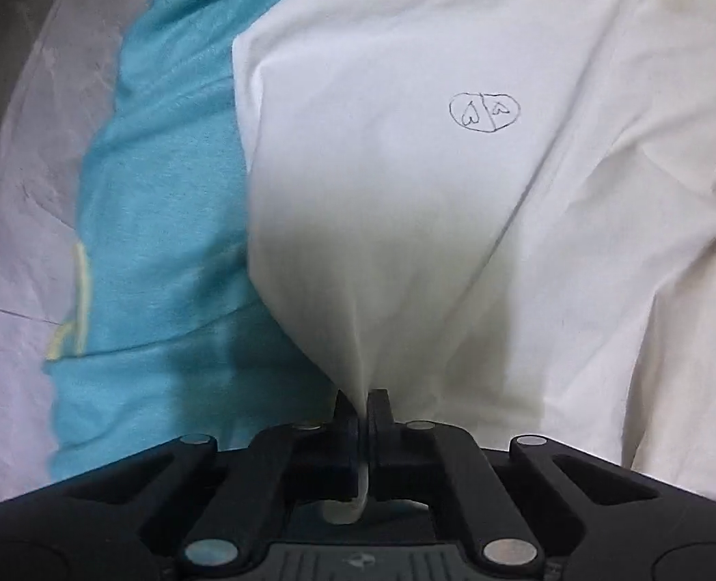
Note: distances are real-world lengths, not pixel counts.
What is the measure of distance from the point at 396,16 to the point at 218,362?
155 mm

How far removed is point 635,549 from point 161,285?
19.6 centimetres

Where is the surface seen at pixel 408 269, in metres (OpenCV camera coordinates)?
(0.016, -0.007, 0.162)

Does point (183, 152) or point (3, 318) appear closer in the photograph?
point (183, 152)

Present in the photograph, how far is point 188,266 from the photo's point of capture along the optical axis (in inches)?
8.04

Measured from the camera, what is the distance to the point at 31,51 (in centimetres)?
60.1

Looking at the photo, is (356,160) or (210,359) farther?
(210,359)

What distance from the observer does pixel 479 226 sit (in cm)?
16.4

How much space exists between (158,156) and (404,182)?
0.386 feet

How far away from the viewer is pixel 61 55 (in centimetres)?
60.9

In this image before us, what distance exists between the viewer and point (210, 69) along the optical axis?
0.209 m

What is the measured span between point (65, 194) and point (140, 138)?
523mm

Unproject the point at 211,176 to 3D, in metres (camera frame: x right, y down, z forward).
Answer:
(-0.062, -0.048, 0.207)

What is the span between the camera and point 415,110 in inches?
6.52

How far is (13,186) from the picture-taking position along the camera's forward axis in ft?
2.034

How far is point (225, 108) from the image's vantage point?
0.208 meters

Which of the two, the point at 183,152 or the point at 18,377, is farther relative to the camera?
the point at 18,377

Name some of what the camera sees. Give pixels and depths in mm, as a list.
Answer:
- T-shirt [529, 135]: 166 mm
